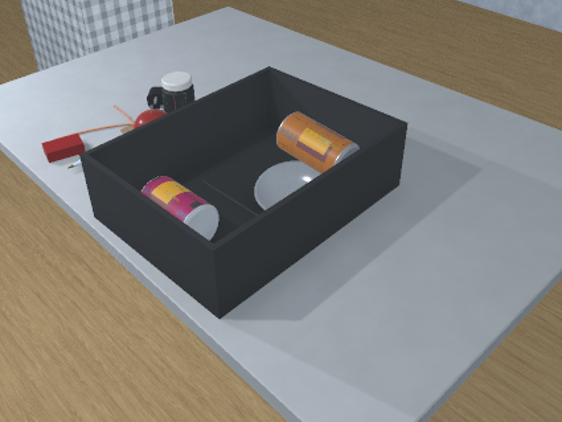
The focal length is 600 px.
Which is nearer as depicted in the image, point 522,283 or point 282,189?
point 522,283

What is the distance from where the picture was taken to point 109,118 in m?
1.19

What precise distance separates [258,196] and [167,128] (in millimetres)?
188

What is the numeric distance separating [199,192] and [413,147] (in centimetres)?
39.9

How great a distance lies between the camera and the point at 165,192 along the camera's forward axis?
871 millimetres

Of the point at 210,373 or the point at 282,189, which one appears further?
the point at 210,373

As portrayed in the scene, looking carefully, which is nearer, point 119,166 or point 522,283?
point 522,283

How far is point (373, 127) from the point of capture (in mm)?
977

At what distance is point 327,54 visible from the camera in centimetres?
141.1

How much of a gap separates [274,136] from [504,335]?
53.4 centimetres

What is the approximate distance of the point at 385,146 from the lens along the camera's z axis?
914 mm

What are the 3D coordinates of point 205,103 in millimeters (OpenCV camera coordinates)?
(-127, -181, 1005)

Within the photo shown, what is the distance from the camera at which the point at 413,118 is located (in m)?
1.18

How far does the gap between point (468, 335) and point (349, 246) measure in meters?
0.21

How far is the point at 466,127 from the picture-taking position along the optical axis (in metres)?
1.15

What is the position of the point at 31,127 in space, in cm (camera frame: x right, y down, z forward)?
(-49.5, -16.5, 116.3)

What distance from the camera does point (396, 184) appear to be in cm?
100.0
